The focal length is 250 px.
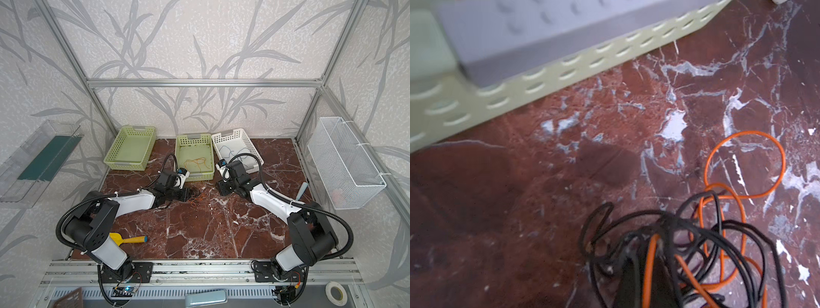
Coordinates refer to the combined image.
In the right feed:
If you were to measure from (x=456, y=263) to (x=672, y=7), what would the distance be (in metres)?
0.122

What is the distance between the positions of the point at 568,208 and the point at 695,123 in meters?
0.087

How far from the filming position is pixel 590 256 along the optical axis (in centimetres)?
12.5

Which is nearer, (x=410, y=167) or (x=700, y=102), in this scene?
(x=410, y=167)

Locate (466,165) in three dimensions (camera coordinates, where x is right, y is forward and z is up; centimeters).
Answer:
(-6.4, 12.1, -0.4)

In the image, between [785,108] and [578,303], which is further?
[785,108]

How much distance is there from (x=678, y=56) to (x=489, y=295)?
15.1cm

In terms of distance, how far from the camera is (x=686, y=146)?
0.489ft

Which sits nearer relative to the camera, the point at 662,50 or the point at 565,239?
the point at 565,239

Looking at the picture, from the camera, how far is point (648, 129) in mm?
144

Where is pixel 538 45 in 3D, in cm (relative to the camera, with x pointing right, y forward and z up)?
(-1.5, 5.1, 2.0)

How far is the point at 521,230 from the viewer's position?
12.3 cm

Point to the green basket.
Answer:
(540,87)

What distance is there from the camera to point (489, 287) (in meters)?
0.118

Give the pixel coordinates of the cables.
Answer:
[716, 256]

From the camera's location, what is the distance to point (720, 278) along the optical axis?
137mm

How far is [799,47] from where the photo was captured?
0.614 feet

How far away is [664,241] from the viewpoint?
94 mm

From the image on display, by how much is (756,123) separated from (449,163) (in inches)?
6.95
